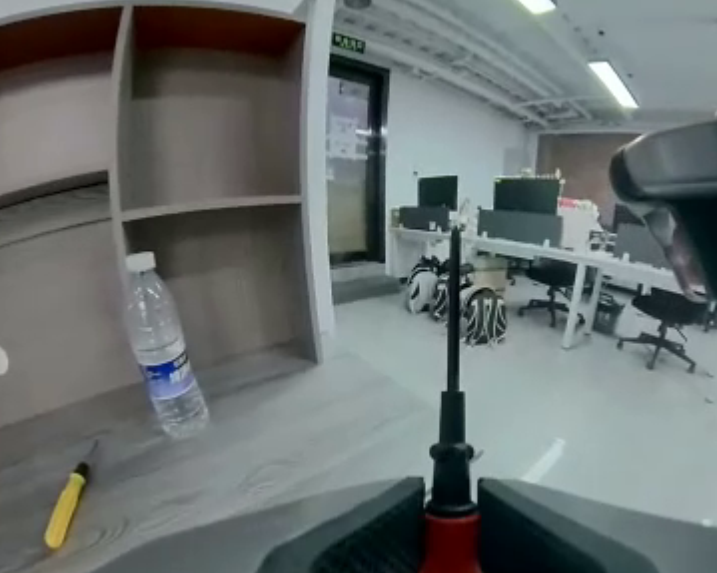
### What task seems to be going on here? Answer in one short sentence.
The gripper seems to be picking up or putting down a thin tool with a black shaft at the desk.

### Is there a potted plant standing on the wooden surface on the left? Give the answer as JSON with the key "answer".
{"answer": "no"}

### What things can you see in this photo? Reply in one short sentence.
There is a clear plastic bottle, a yellow-handled screwdriver, a wooden shelf unit, a gripper holding a thin black tool with a red part, and desks, monitors, chairs and bags in the background.

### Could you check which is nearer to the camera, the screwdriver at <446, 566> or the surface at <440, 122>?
the screwdriver at <446, 566>

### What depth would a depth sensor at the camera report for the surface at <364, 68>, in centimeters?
312 centimetres

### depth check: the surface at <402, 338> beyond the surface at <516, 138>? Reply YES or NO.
NO

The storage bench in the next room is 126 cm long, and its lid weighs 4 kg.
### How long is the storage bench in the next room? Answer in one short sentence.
The storage bench is 126 cm long.

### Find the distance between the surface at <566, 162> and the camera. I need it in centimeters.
403 centimetres

